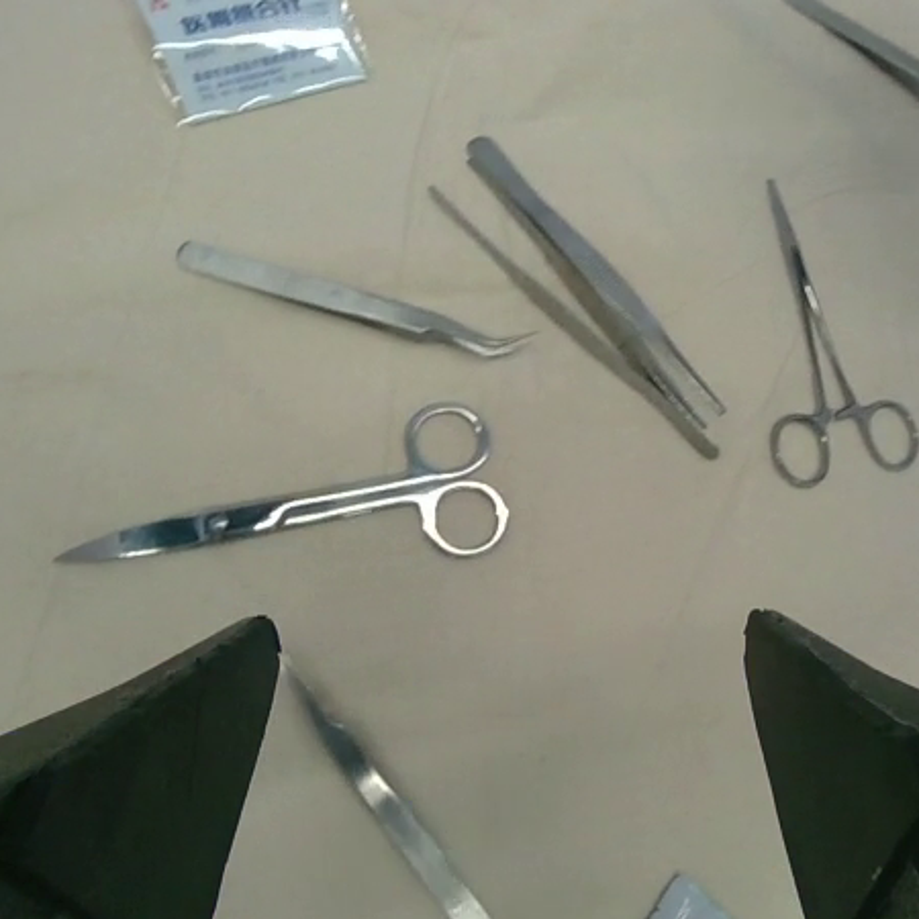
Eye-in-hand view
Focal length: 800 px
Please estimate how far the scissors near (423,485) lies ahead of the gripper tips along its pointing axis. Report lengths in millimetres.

98

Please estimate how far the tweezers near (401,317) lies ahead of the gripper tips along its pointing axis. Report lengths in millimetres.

145

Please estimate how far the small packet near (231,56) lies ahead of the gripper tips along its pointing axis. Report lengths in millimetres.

210

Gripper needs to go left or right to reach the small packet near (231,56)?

left

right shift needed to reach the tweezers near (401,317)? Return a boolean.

False

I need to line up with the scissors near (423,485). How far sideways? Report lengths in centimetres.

3 left

